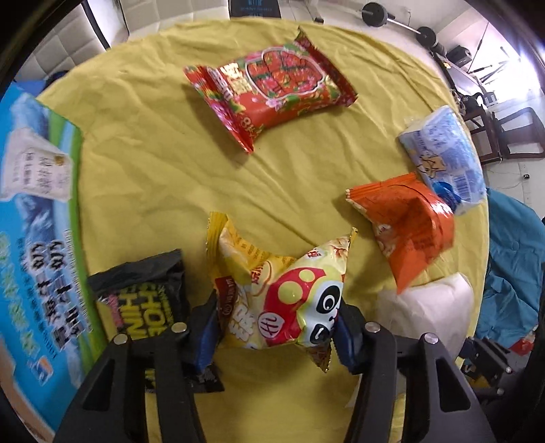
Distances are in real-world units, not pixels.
| dist pixel (248, 344) to pixel (171, 106) | 168 mm |
| pixel (242, 360) depth value | 136 mm |
| pixel (171, 106) distance from lens | 126 mm |
| depth separation pixel (248, 344) to pixel (237, 204) | 50 mm |
| distance camera to pixel (408, 136) | 148 mm |
